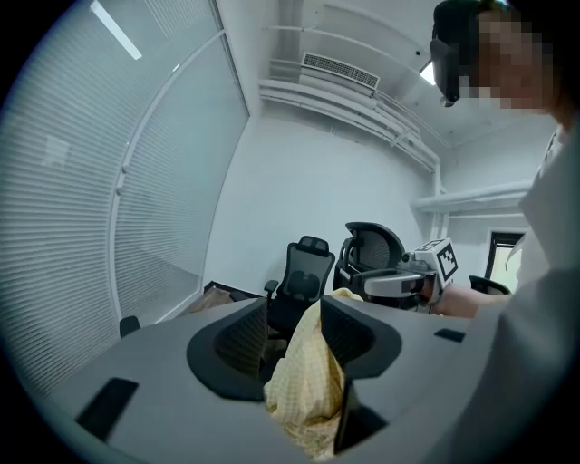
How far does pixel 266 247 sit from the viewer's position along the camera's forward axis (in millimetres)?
1691

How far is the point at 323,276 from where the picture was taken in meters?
1.349

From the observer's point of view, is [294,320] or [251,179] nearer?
[294,320]

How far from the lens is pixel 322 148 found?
1.763m

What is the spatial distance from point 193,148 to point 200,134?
13.3 cm

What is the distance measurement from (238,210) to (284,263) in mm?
878

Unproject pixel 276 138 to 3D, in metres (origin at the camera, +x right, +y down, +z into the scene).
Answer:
(-0.216, -1.313, 1.716)

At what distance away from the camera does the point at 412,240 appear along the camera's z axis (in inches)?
72.70

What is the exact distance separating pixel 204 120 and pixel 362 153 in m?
2.056

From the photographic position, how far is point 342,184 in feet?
5.803

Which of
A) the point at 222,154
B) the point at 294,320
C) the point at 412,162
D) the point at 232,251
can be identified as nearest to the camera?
the point at 294,320

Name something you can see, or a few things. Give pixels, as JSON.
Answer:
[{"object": "yellow cloth", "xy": [309, 380]}]

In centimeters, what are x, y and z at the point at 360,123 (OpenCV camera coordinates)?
(94.5, -148.8, 149.4)

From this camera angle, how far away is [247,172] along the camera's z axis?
1651 millimetres

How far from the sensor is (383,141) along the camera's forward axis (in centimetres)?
182.6

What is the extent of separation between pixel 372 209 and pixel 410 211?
0.833 m

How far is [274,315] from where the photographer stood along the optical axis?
95.0 cm
